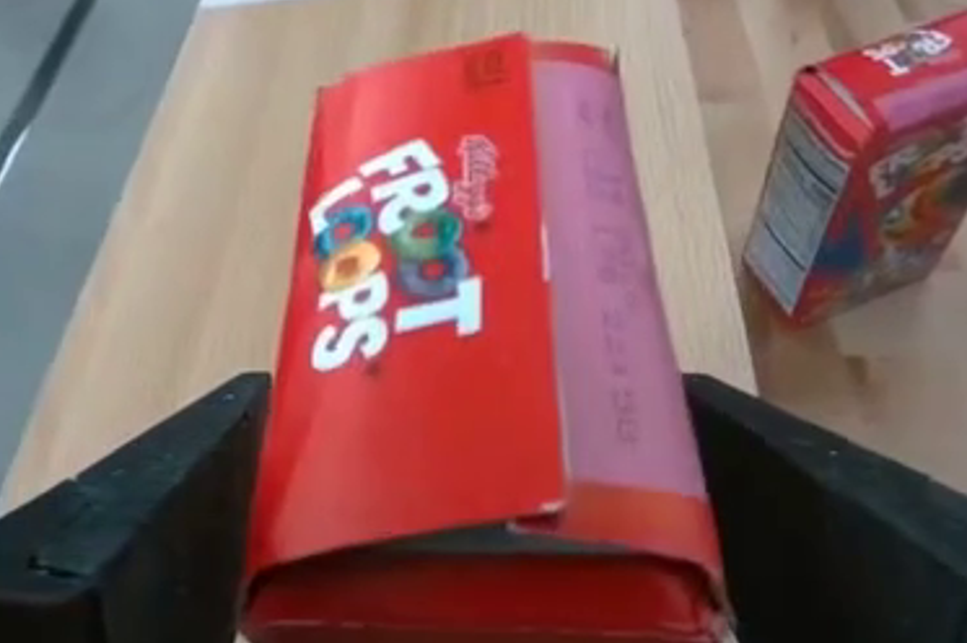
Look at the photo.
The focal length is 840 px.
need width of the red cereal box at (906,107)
Around 13 cm.

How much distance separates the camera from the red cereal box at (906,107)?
Around 28 cm.

